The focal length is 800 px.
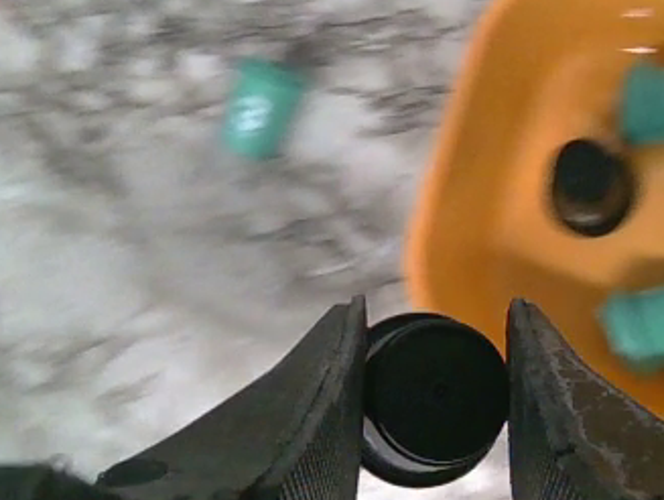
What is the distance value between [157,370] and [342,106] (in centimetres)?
15.6

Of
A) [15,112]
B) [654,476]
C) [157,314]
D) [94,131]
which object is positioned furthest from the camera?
[15,112]

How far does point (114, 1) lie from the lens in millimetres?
457

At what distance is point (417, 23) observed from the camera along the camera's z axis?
14.50 inches

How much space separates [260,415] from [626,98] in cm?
23.6

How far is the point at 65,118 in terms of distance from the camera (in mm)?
458

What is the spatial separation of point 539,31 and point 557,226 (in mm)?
78

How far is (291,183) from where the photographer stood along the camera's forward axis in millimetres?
385

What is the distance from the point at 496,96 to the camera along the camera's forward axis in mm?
298

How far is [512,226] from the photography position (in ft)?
1.067

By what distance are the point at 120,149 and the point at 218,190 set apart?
0.068m

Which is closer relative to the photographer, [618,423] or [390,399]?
[618,423]

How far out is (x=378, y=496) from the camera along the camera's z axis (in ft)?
1.119

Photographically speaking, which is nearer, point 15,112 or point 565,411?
point 565,411

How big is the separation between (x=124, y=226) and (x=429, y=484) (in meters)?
0.321

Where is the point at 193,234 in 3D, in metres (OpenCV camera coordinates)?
(-0.066, -0.008, 0.406)

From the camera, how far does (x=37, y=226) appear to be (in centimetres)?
45.4

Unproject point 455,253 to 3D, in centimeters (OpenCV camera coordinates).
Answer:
(4.7, 0.1, 29.9)

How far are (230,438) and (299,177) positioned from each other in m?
0.300

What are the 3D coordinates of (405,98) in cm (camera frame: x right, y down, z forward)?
(3.4, -7.0, 36.5)

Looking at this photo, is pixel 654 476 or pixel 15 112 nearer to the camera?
pixel 654 476

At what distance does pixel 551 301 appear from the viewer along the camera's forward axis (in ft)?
1.031

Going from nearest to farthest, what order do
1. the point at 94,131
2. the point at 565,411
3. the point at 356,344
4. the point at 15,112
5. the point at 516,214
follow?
the point at 565,411, the point at 356,344, the point at 516,214, the point at 94,131, the point at 15,112
